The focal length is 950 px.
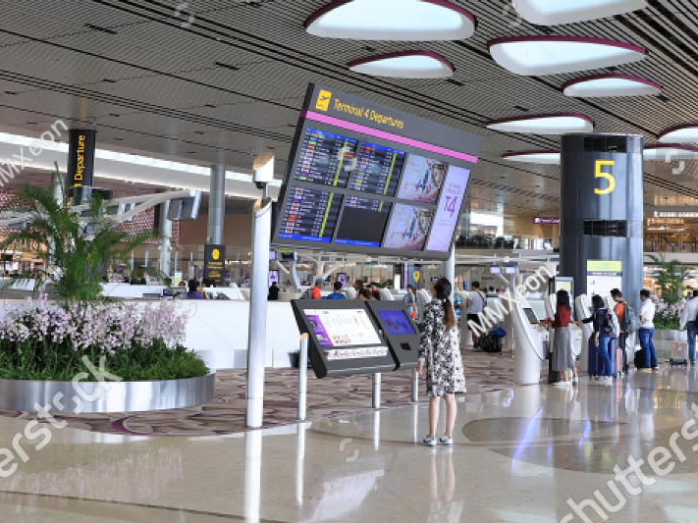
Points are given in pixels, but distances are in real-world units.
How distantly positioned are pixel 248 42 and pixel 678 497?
43.3 feet

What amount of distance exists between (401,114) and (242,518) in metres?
6.08

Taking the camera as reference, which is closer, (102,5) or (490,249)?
(102,5)

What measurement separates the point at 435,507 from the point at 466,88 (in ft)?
53.4

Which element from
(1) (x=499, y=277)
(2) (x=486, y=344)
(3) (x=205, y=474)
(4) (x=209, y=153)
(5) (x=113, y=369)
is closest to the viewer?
(3) (x=205, y=474)

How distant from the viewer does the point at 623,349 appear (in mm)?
17010

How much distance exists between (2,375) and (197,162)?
26.9 m

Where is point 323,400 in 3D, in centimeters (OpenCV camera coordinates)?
(-30, 162, 1130)

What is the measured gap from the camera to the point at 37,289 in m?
10.6

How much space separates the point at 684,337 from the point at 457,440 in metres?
19.7

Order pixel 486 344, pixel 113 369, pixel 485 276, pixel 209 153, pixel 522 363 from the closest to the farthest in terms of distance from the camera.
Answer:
pixel 113 369 → pixel 522 363 → pixel 486 344 → pixel 209 153 → pixel 485 276

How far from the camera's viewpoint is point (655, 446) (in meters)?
8.27

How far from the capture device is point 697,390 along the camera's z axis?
13.8m

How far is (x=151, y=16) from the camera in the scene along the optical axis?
51.7 feet

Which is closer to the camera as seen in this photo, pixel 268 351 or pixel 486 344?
pixel 268 351

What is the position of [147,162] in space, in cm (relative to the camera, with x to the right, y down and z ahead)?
(-899, -445, 4228)

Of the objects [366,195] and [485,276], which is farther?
[485,276]

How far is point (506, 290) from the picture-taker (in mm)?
23397

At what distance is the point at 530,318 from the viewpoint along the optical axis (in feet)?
57.7

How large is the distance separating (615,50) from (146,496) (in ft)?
46.5

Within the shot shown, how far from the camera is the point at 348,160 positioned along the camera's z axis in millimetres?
9867

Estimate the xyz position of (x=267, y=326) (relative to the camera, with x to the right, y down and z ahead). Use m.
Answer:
(-1.27, 0.99, 14.94)

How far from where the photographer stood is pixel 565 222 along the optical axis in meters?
23.5
